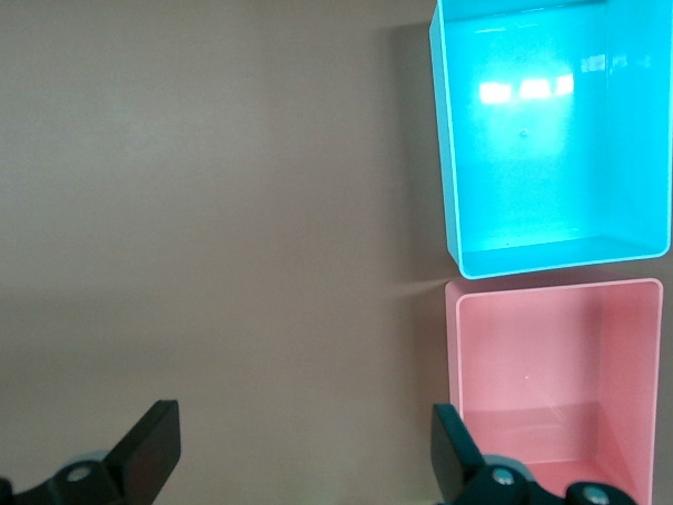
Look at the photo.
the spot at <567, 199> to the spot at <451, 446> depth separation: 452 mm
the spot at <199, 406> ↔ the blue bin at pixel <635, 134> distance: 679 mm
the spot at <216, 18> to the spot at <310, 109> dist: 162 mm
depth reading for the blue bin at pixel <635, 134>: 504 mm
